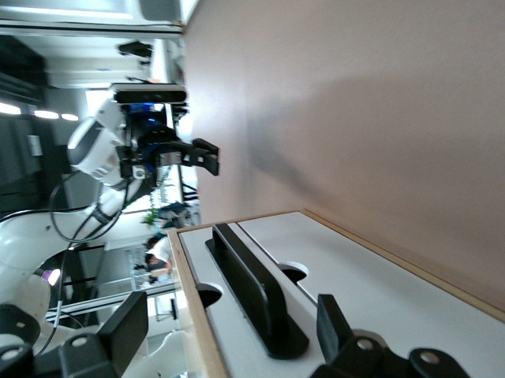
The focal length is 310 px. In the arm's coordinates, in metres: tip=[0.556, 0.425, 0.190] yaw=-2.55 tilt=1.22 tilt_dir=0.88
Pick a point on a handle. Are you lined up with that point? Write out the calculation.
Handle: at (279, 328)
Where the gripper would land if it went straight down: (470, 234)
Gap right in the picture ≈ -0.004 m
Gap up in the picture ≈ -0.037 m
Picture right, in the arm's axes = (cos(yaw), sin(yaw)) = (cos(-2.55), sin(-2.55)) = (-0.830, -0.558)
Picture up, in the arm's axes = (-sin(yaw), cos(yaw)) = (0.558, -0.830)
Move = gap right · picture right + gap up · picture up = -0.004 · (-0.830, -0.558) + (-0.037) · (0.558, -0.830) = (-0.017, 0.033) m
Goal = tip + move = (0.556, 0.425) + (-0.017, 0.033) = (0.539, 0.458) m
Length of the move = √((-0.017)² + 0.033²) = 0.037 m
Lined up (within 0.02 m)? 0.037 ≥ 0.02, so no
